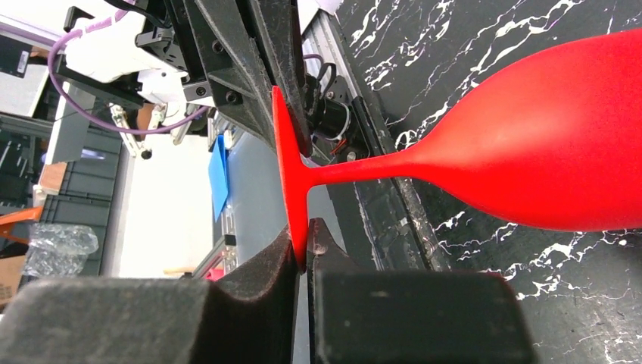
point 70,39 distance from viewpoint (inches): 15.2
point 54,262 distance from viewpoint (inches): 72.1
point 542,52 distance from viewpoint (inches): 4.7
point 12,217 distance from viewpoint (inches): 76.4
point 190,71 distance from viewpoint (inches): 8.1
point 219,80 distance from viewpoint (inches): 7.2
